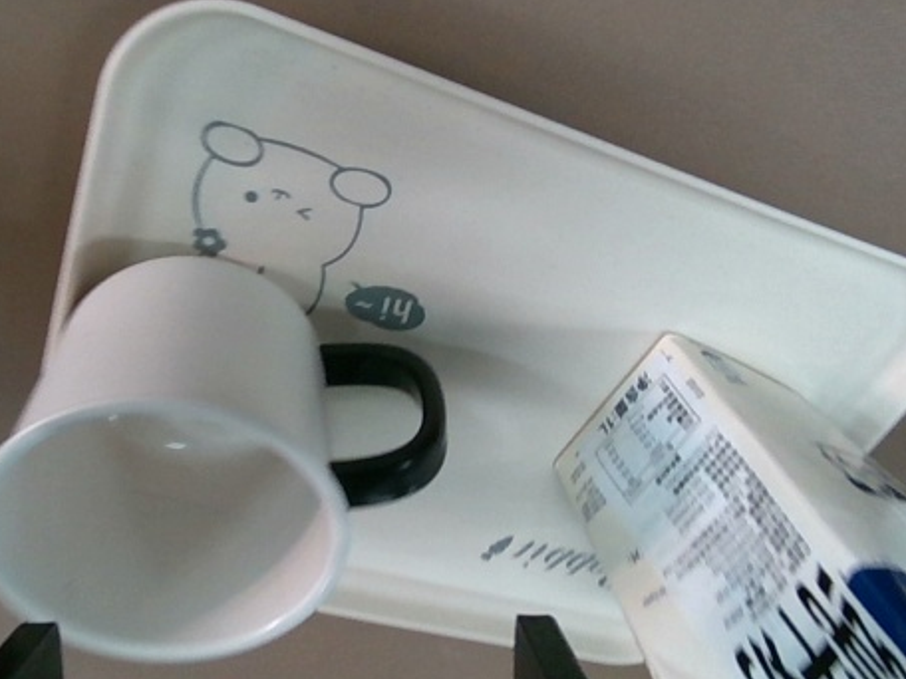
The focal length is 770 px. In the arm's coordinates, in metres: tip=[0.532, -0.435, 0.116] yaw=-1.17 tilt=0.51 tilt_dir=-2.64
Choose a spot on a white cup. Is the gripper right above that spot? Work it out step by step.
White cup: at (167, 477)
Spot straight below the gripper: (289, 325)
Error right in the picture ≈ -0.047 m
Error up in the picture ≈ -0.050 m
Picture right, in the arm's axes = (cos(yaw), sin(yaw)) = (cos(-1.17), sin(-1.17)) = (0.390, -0.921)
Picture up, in the arm's axes = (-sin(yaw), cos(yaw)) = (0.921, 0.390)
Move = error right * picture right + error up * picture up = -0.047 * (0.390, -0.921) + (-0.050) * (0.921, 0.390) = (-0.064, 0.024) m
New position = tip + move = (0.532, -0.435) + (-0.064, 0.024) = (0.468, -0.411) m
Length of the move = sqrt((-0.064)^2 + 0.024^2) = 0.068 m
Lined up (within 0.02 m)? 0.068 >= 0.02, so no
